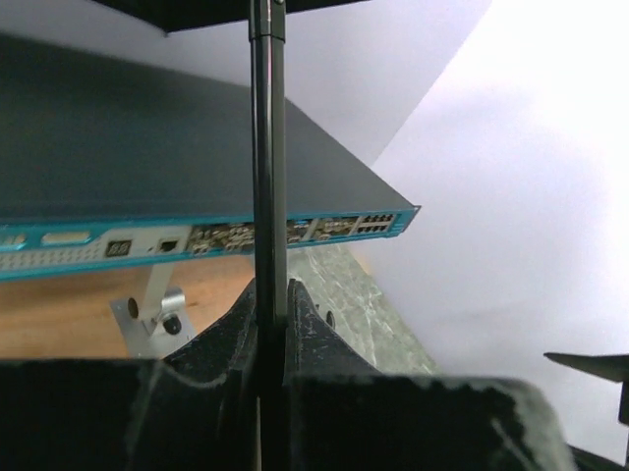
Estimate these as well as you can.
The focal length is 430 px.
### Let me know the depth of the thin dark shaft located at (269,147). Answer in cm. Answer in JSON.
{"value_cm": 10.1}

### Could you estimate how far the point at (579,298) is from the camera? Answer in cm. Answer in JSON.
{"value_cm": 71.9}

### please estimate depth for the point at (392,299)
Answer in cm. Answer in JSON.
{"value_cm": 95.9}

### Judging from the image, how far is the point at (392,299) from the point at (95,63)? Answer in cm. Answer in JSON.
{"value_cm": 74.0}

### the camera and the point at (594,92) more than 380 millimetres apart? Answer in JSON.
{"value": true}

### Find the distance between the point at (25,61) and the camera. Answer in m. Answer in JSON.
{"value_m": 0.357}

